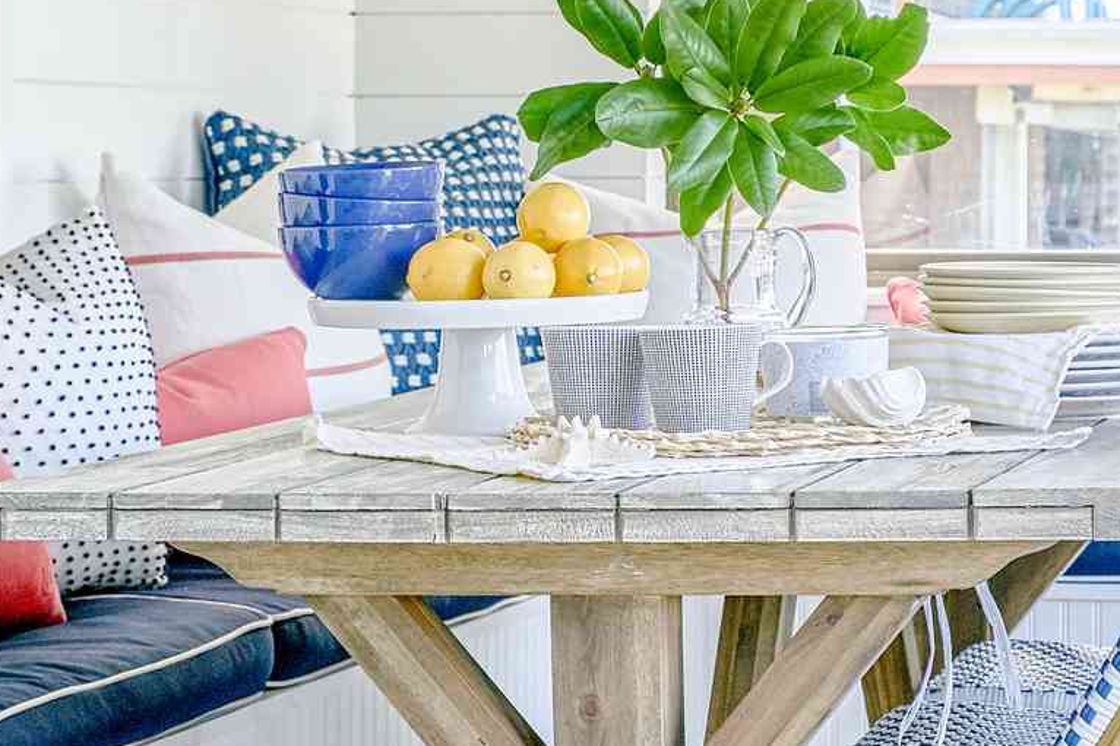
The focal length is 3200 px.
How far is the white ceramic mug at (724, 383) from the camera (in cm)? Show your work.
Edge pixels: (642, 376), (790, 376)
Real size: about 13.0 cm
Size in pixels = 790 - 642 = 148 px
Distance from the camera = focal length * real size / size in pixels = 3200 * 13.0 / 148 = 281.1 cm
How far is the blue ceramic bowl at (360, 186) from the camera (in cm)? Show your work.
Edge pixels: (279, 175), (442, 184)
Real size: about 13.6 cm
Size in pixels = sqrt((442 - 279)^2 + (184 - 175)^2) = 163 px
Distance from the camera = focal length * real size / size in pixels = 3200 * 13.6 / 163 = 267.0 cm
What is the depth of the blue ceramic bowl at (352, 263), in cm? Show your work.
Edge pixels: (284, 248), (422, 245)
Real size: about 11.6 cm
Size in pixels = sqrt((422 - 284)^2 + (248 - 245)^2) = 138 px
Distance from the camera = focal length * real size / size in pixels = 3200 * 11.6 / 138 = 269.0 cm
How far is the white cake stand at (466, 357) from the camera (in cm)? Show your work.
Edge pixels: (310, 313), (645, 311)
Real size: about 29.3 cm
Size in pixels = sqrt((645 - 310)^2 + (313 - 311)^2) = 335 px
Distance from the camera = focal length * real size / size in pixels = 3200 * 29.3 / 335 = 279.9 cm
